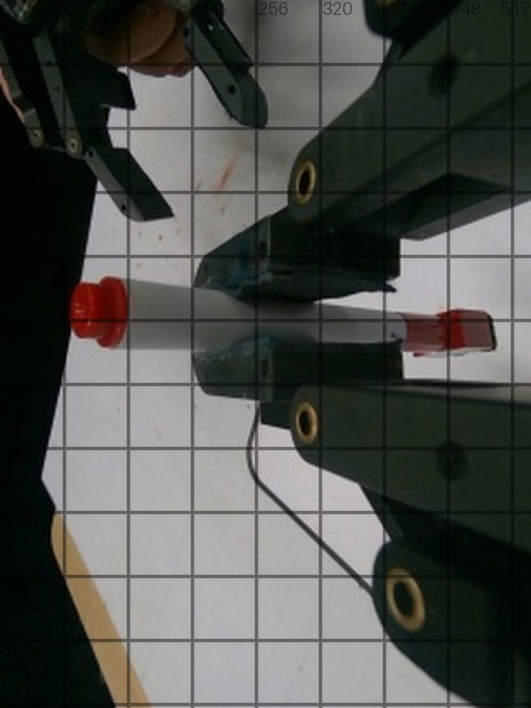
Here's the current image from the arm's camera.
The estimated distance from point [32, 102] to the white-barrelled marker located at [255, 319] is 186 mm.
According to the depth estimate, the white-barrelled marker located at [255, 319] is 99 mm from the camera.
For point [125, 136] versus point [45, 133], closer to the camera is point [45, 133].
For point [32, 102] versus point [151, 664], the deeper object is point [151, 664].
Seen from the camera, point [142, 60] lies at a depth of 244 mm.
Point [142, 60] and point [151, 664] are 400 mm apart.
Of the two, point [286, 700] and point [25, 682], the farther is point [25, 682].
